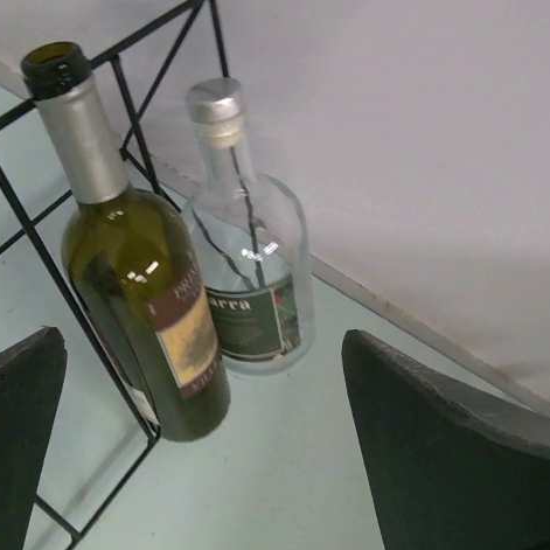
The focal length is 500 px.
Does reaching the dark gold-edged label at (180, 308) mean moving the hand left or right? Left
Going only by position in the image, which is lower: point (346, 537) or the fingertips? Point (346, 537)
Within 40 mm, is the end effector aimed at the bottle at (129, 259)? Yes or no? No
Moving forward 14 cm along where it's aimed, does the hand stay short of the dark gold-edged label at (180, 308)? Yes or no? No
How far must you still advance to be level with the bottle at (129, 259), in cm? 9.5 cm
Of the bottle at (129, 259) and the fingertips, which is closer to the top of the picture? The bottle at (129, 259)
